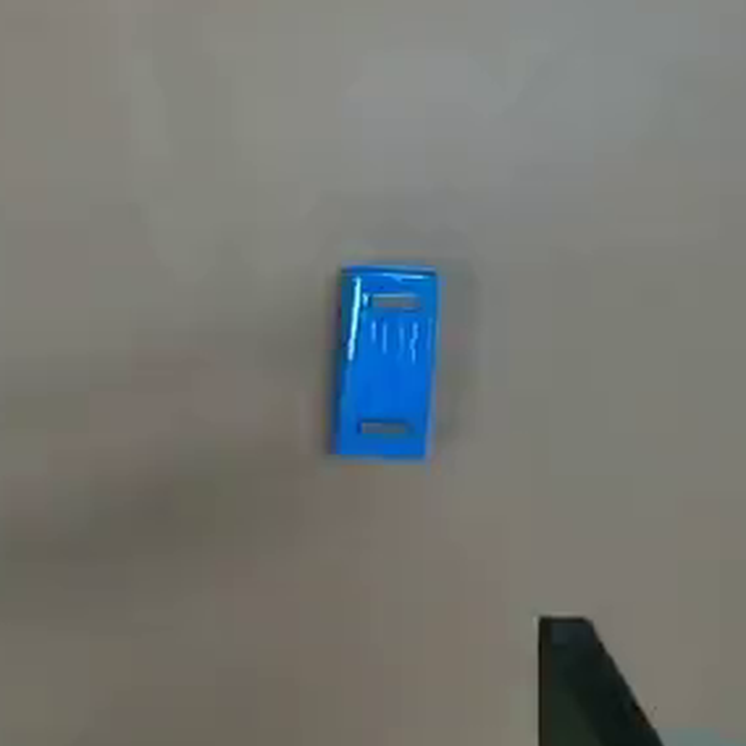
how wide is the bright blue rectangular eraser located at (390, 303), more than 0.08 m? no
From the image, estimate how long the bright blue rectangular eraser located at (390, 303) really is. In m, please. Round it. 0.11 m end to end.
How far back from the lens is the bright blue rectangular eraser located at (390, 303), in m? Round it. About 0.56 m from the camera.
